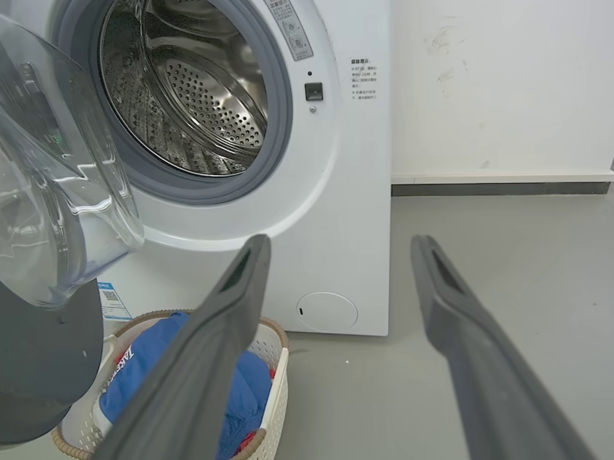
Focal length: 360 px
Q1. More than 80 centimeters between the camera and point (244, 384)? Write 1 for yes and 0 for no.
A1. 0

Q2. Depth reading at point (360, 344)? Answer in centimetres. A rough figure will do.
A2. 71 centimeters

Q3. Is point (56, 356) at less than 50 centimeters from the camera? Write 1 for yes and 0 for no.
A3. 1

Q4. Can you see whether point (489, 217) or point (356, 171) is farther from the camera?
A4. Point (489, 217)

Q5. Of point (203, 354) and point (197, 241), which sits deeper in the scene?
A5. Point (197, 241)

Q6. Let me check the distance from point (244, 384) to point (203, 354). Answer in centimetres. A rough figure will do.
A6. 51 centimeters

